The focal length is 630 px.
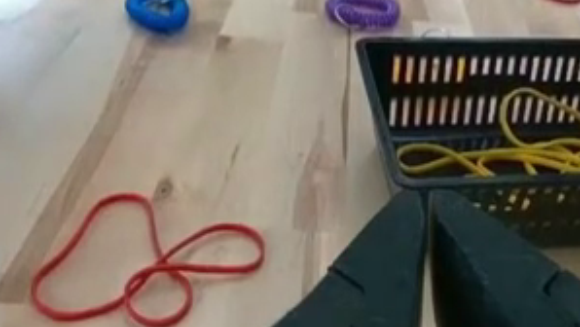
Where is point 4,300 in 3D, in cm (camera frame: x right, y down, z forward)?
(-10.7, 5.1, 25.9)

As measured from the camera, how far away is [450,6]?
0.478 m

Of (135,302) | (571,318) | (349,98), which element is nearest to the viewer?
(571,318)

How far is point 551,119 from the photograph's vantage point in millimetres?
337

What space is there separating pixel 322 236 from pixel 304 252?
0.040ft

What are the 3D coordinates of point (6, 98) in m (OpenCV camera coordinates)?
(-0.155, -0.037, 0.367)

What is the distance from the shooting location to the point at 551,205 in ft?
0.824

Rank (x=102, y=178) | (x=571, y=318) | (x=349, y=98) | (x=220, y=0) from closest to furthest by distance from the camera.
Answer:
(x=571, y=318)
(x=102, y=178)
(x=349, y=98)
(x=220, y=0)

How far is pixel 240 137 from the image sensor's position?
0.342 metres

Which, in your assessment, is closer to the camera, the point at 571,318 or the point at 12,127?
the point at 571,318

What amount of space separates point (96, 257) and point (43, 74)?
0.157 metres

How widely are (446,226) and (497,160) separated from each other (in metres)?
0.252

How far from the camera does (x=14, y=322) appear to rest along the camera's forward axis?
0.825ft

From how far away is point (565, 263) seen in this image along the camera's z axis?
27.2 cm

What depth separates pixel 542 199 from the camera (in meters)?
0.247

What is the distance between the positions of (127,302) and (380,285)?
7.99 inches

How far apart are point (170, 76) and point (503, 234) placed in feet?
1.065

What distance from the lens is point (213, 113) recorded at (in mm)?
358

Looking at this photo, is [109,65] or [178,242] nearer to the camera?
[178,242]

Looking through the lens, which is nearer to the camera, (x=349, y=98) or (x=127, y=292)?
(x=127, y=292)

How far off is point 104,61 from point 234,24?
0.093m

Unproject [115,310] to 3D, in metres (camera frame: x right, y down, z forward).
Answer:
(-0.065, 0.055, 0.255)

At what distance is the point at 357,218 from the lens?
0.294 m
